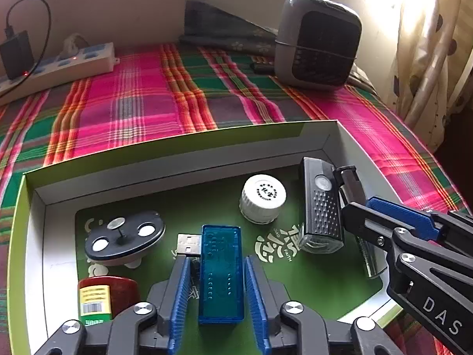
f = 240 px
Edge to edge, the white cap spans 1.0 in.
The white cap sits 5.6 in from the camera.
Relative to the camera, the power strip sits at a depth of 9.9 in.
